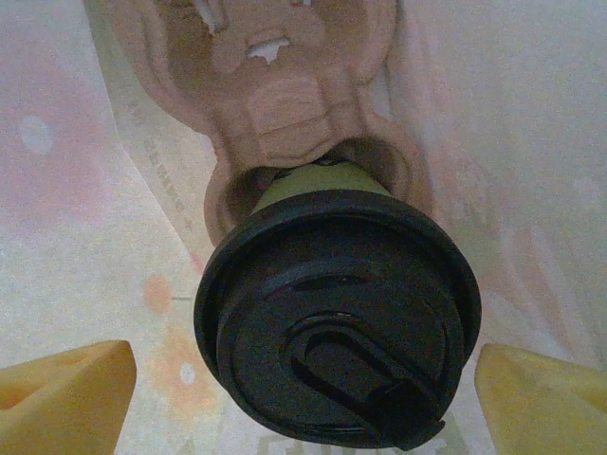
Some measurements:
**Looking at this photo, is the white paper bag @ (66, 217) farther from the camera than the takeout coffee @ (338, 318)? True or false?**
true

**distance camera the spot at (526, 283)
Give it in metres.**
about 0.244 m

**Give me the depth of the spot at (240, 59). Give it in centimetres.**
about 17.7 cm

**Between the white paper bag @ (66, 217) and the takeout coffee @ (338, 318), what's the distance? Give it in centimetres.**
about 20.7 cm

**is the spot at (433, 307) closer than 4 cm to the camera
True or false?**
false

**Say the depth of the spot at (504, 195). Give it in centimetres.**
about 22.4 cm

